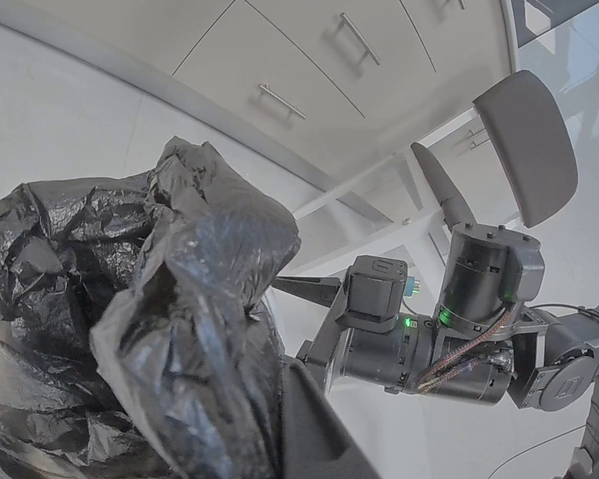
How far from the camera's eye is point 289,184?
916 millimetres

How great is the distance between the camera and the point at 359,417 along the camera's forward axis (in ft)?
2.395

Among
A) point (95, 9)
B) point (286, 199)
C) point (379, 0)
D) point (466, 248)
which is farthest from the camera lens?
point (286, 199)

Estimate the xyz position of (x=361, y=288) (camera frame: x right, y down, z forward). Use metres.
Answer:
(0.042, 0.033, 0.180)

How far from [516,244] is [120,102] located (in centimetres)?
69.3

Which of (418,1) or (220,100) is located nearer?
(418,1)

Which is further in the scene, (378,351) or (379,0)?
(379,0)

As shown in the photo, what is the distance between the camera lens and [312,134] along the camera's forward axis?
28.82 inches

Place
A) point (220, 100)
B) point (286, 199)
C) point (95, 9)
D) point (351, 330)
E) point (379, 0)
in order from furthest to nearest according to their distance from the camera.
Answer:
point (286, 199) → point (220, 100) → point (379, 0) → point (95, 9) → point (351, 330)

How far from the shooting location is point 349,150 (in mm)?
820

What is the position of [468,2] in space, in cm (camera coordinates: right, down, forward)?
(38.1, -49.4, 39.7)

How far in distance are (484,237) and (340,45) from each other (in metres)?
0.534

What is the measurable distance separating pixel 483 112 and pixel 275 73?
480 millimetres

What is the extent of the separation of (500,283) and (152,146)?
0.618 m

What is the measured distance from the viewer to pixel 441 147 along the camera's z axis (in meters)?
0.873

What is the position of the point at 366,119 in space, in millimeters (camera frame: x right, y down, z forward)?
(194, -333, 703)

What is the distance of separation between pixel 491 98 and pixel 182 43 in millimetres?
664

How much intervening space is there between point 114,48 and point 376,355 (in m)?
0.661

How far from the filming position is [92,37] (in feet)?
1.203

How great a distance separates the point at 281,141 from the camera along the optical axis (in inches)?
28.89

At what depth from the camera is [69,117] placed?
1.199 feet

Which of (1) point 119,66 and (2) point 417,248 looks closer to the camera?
(2) point 417,248

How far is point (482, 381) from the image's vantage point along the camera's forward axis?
0.167m
